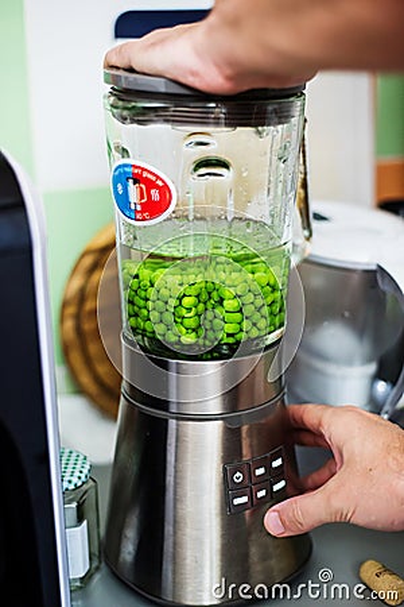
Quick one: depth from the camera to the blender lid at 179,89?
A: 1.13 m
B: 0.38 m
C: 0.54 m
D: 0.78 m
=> A: 1.13 m
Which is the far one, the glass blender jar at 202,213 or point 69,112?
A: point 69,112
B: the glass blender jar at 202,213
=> A: point 69,112
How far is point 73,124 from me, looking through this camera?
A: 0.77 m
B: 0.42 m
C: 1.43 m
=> C: 1.43 m
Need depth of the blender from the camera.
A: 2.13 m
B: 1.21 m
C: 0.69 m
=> B: 1.21 m
